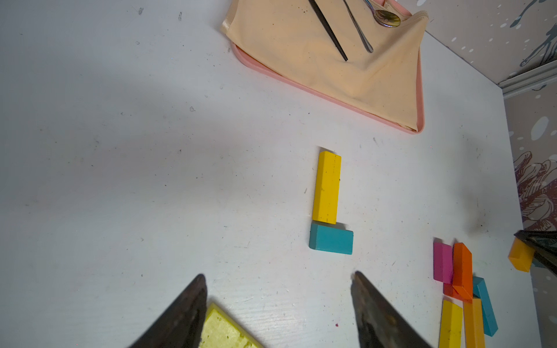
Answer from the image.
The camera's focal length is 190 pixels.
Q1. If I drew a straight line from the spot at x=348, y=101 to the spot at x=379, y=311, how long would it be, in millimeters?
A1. 286

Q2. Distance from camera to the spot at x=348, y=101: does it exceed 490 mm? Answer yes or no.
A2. No

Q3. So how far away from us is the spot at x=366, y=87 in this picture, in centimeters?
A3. 33.3

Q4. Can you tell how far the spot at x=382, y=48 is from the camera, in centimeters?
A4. 36.6

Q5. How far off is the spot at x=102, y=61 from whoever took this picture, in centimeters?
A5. 19.3

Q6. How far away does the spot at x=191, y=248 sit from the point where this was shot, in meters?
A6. 0.198

